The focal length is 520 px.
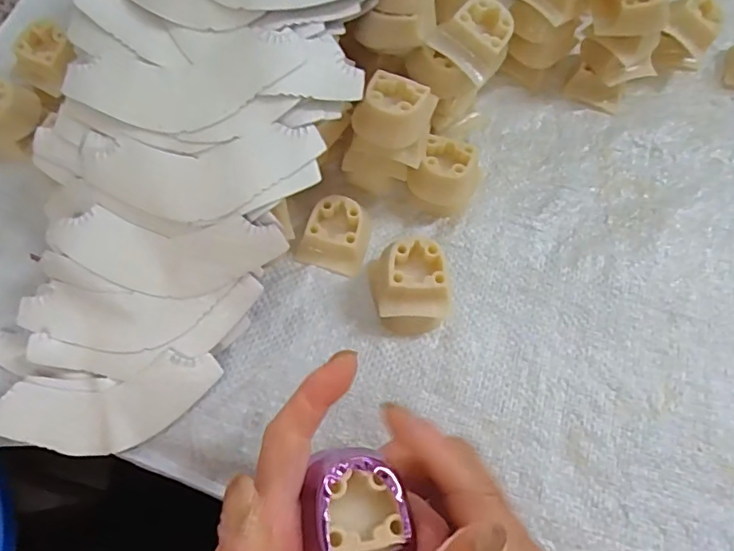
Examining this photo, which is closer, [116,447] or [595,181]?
[116,447]

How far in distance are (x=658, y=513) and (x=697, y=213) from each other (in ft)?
0.585

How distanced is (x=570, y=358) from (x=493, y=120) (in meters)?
0.162

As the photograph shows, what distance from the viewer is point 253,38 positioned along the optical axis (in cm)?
24.0

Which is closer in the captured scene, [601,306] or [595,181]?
[601,306]

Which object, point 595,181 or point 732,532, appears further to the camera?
point 595,181

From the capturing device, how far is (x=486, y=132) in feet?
1.125

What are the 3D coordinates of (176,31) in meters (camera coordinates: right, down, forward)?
(-0.092, -0.117, 0.245)

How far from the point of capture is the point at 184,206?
242mm

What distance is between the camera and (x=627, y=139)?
347 millimetres

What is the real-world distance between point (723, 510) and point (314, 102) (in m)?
0.281

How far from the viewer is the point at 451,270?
0.303 meters

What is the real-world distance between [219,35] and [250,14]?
18 mm

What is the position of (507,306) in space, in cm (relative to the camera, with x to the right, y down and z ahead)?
(7.9, 1.7, 29.7)

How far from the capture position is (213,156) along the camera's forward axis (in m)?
0.242

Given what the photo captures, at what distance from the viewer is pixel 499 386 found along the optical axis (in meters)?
0.277

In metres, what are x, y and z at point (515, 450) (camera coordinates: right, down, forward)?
(0.075, 0.088, 0.265)

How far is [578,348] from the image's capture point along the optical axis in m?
0.290

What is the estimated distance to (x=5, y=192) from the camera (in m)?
0.294

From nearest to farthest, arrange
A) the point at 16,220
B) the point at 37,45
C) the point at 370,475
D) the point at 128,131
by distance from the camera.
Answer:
the point at 370,475, the point at 128,131, the point at 16,220, the point at 37,45

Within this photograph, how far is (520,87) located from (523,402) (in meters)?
0.214

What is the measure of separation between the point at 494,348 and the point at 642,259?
107mm

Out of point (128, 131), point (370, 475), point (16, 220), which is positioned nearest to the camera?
point (370, 475)
